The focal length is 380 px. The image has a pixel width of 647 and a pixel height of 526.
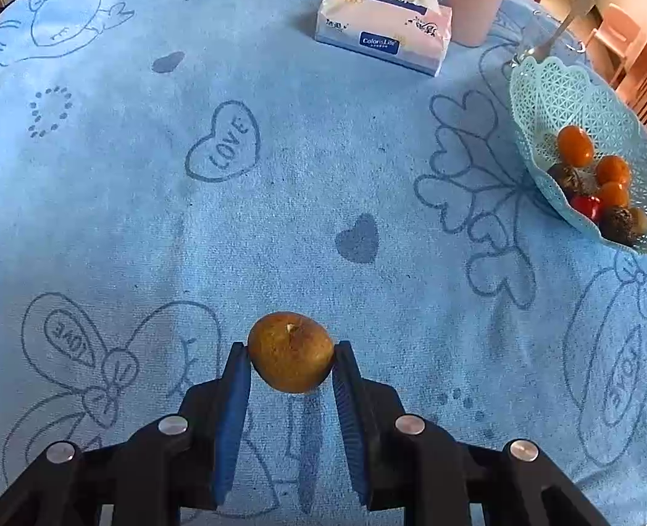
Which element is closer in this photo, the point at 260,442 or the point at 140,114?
the point at 260,442

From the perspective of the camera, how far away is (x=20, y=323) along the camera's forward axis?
7.98 inches

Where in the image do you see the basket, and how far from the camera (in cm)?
(540, 96), 31.9 cm

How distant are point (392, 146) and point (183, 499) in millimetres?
285

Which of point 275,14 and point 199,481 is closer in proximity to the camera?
point 199,481

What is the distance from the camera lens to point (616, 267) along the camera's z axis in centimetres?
27.8

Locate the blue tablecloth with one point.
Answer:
[233, 218]

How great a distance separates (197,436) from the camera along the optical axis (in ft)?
0.25

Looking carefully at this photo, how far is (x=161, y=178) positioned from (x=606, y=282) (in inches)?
15.10

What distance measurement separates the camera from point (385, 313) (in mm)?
242

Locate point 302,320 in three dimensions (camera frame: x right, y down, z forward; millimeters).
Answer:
(-7, 18, 120)

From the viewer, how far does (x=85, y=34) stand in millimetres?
315

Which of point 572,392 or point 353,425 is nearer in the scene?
point 353,425

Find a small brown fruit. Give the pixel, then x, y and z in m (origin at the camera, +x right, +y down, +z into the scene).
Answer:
(291, 352), at (-0.010, 0.027, 0.113)

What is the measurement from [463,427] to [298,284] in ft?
0.47

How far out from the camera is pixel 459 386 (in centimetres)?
22.8

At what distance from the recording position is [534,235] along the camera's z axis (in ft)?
0.91

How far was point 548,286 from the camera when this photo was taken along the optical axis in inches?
10.27

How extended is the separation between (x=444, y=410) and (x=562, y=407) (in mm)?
102

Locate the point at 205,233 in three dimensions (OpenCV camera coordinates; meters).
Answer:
(-0.080, -0.020, 0.249)
